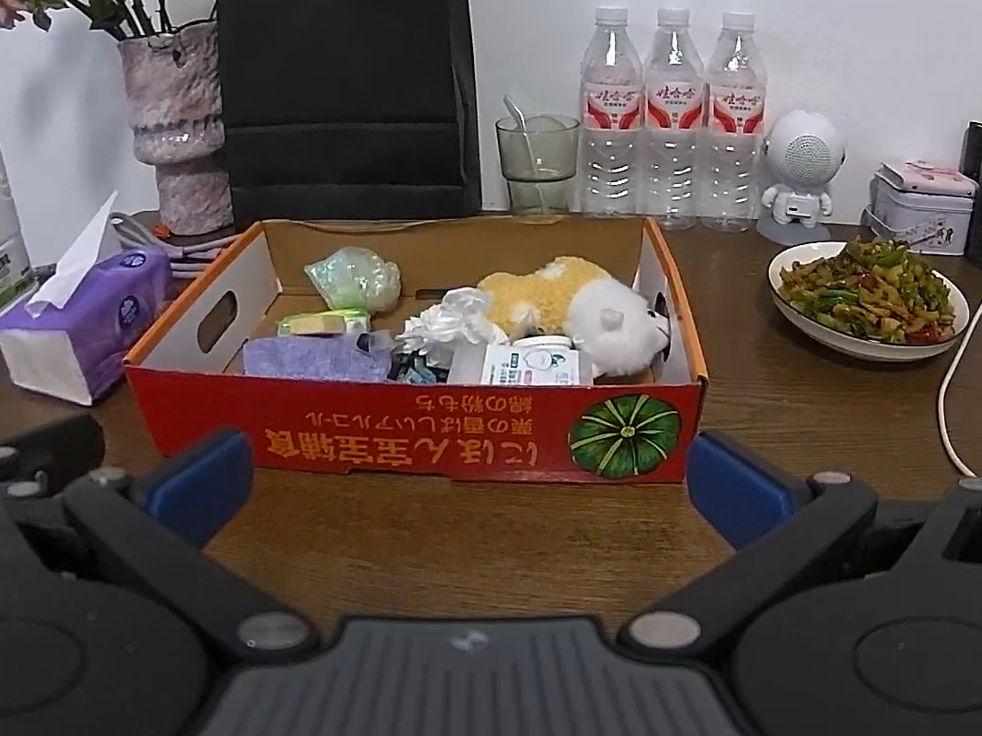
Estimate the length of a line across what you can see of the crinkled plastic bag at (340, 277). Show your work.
Actual size ~ 7.3 cm
Opposite edges: (308, 275), (400, 281)
Apparent size = sqrt((400 - 308)**2 + (281 - 275)**2) = 92 px
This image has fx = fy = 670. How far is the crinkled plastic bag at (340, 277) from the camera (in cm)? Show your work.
Depth = focal length * actual size / apparent size = 670 * 7.3 / 92 = 53.2 cm
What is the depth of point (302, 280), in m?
0.580
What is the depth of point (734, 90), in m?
0.608
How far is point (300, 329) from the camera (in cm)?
43.8
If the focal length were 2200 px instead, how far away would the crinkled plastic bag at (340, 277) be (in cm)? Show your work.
Depth = focal length * actual size / apparent size = 2200 * 7.3 / 92 = 174.6 cm
